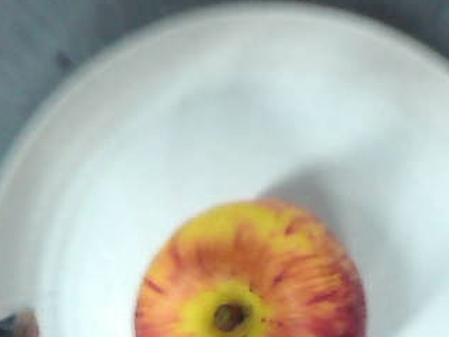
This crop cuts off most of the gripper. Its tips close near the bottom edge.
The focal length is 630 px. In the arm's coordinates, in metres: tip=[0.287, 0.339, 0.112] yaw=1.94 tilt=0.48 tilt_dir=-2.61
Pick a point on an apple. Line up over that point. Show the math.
Apple: at (250, 318)
Where the gripper would land: (268, 316)
Error right in the picture: about -0.005 m
Error up in the picture: about -0.001 m
Picture right, in the arm's axes = (cos(yaw), sin(yaw)) = (cos(1.94), sin(1.94)) = (-0.361, 0.933)
Picture up, in the arm's axes = (-sin(yaw), cos(yaw)) = (-0.933, -0.361)
Move = error right * picture right + error up * picture up = -0.005 * (-0.361, 0.933) + (-0.001) * (-0.933, -0.361) = (0.003, -0.004) m
Goal = tip + move = (0.287, 0.339) + (0.003, -0.004) = (0.290, 0.335) m
Distance to move = sqrt(0.003^2 + (-0.004)^2) = 0.005 m
Already lined up (within 0.02 m)? 0.005 < 0.02, so yes
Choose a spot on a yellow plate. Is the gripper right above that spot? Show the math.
Yellow plate: at (111, 150)
Where the gripper would land: (268, 316)
Error right in the picture: about -0.064 m
Error up in the picture: about 0.056 m
Picture right, in the arm's axes = (cos(yaw), sin(yaw)) = (cos(1.94), sin(1.94)) = (-0.361, 0.933)
Picture up, in the arm's axes = (-sin(yaw), cos(yaw)) = (-0.933, -0.361)
Move = error right * picture right + error up * picture up = -0.064 * (-0.361, 0.933) + 0.056 * (-0.933, -0.361) = (-0.029, -0.080) m
Goal = tip + move = (0.287, 0.339) + (-0.029, -0.080) = (0.258, 0.259) m
Distance to move = sqrt((-0.029)^2 + (-0.080)^2) = 0.085 m
Lined up (within 0.02 m)? 0.085 >= 0.02, so no
